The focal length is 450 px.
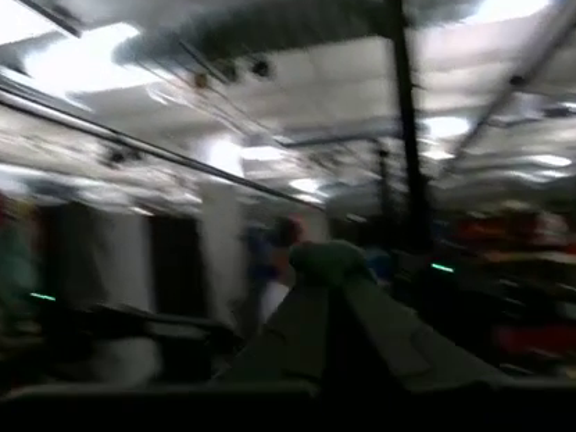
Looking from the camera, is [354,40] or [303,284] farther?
[354,40]

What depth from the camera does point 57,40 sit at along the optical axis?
2.190 metres

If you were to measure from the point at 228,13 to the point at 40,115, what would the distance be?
1.179m

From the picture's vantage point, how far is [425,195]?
0.664m

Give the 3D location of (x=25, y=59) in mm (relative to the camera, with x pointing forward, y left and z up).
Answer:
(2294, 1366, 816)

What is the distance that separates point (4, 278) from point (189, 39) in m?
1.403

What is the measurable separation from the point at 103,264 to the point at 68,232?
0.966ft

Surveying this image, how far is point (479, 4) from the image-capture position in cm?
215.5

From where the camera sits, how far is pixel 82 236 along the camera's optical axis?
2.292 metres

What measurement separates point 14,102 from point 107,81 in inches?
20.62

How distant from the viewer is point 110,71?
2.462 meters

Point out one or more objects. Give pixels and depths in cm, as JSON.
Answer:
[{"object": "green cloth", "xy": [322, 270], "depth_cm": 10.1}]

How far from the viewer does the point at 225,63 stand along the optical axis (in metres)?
2.478

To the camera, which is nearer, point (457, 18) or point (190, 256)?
point (457, 18)

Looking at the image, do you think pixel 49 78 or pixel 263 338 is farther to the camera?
pixel 49 78

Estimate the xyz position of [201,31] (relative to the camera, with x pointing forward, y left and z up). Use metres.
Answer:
(2.224, 0.428, 0.917)

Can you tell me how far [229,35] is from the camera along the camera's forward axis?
7.439 feet

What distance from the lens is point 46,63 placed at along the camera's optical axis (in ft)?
7.693
